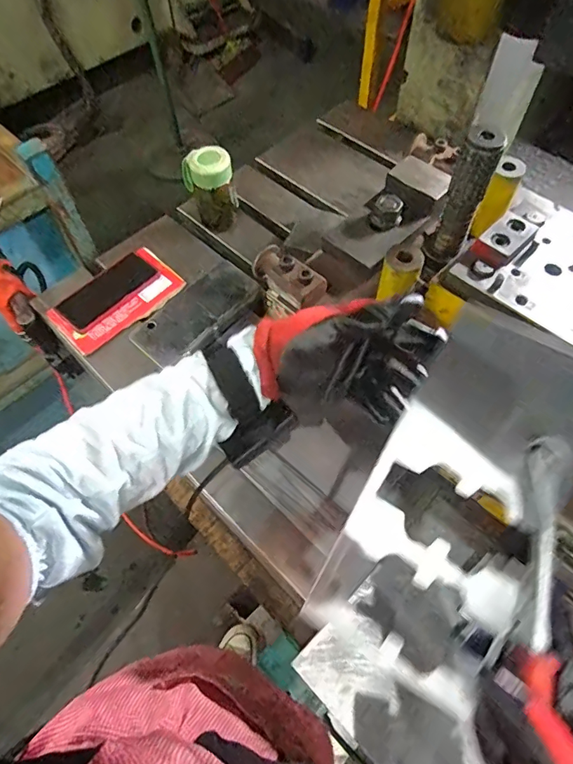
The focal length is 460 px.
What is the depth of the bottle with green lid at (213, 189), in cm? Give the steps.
Edges: (202, 146), (218, 233)
True span ≈ 15.1 cm
Apparent span = √((218 − 202)² + (233 − 146)²) = 88 px
Depth = focal length × true span ÷ apparent span = 460 × 15.1 ÷ 88 = 78.9 cm
